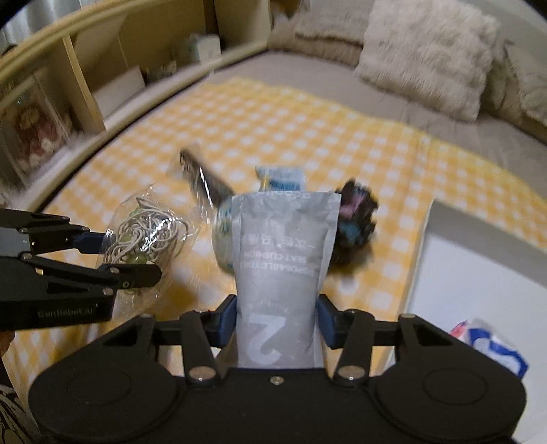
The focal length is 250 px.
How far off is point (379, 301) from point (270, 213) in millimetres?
166

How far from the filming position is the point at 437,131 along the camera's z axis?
1.383 feet

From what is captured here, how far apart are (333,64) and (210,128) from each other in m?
0.509

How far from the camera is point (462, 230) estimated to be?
24.7 cm

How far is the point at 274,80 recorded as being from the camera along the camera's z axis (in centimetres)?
56.1

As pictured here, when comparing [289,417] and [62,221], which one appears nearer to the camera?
[289,417]

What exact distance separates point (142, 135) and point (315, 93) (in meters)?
0.386

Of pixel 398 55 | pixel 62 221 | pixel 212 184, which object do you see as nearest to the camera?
pixel 62 221

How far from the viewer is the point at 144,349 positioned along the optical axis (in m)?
0.062

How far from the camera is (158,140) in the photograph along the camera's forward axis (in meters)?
0.404

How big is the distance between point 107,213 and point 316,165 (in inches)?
12.41

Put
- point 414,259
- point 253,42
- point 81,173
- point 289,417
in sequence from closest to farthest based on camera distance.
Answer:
point 289,417 → point 414,259 → point 81,173 → point 253,42

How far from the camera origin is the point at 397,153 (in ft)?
1.225

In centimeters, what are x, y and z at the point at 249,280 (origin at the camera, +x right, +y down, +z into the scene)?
(-1.5, 2.2, 12.6)

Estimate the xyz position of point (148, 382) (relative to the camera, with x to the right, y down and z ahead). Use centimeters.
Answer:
(-3.1, 3.5, 4.8)

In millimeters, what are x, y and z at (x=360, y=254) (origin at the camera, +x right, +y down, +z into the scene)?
(89, 20, 271)

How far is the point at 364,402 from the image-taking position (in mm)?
45

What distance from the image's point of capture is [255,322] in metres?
0.118

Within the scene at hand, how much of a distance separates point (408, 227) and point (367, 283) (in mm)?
101

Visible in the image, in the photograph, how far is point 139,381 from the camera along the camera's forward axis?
47 millimetres

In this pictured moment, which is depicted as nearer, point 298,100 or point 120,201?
point 120,201

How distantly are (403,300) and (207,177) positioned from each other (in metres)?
0.264

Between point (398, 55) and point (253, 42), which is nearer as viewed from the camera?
point (398, 55)
